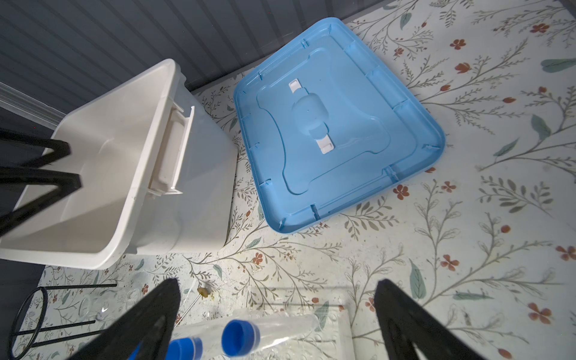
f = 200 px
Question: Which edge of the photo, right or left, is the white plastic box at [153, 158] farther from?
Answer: right

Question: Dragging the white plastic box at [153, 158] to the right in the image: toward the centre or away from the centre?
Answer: toward the centre

